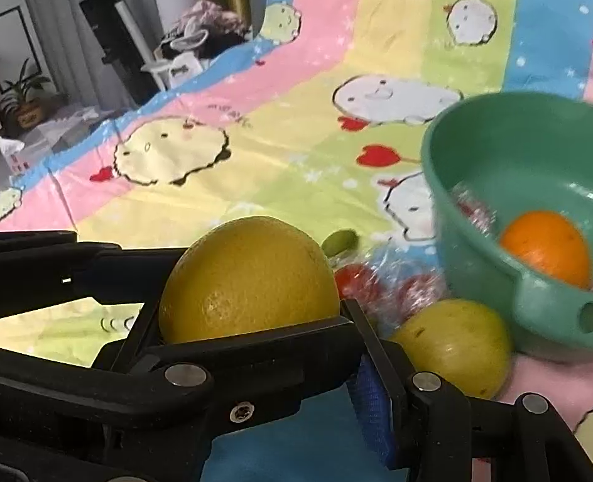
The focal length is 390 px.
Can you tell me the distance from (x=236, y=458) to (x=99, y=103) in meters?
2.087

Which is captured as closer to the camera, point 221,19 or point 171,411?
point 171,411

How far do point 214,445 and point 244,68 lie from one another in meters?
0.561

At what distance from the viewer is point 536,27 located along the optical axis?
0.384 meters

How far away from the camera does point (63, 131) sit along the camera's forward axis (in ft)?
2.838

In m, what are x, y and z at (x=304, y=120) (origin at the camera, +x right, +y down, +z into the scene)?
(0.010, -0.135, 0.426)

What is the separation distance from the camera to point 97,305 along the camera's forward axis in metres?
0.252

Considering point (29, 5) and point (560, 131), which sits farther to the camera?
point (29, 5)

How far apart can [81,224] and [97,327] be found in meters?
0.147

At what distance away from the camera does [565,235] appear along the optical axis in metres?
0.180

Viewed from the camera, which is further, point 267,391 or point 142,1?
point 142,1

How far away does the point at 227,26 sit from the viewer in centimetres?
76.6

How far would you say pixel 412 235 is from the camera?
0.271 m

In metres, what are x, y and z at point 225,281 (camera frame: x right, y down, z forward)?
(-0.017, 0.010, 0.093)

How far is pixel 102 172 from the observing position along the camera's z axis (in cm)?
40.2

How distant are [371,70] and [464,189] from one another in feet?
1.137

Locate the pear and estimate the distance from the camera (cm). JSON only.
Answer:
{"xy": [455, 345], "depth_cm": 15.1}

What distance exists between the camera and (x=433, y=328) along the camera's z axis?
0.525 ft
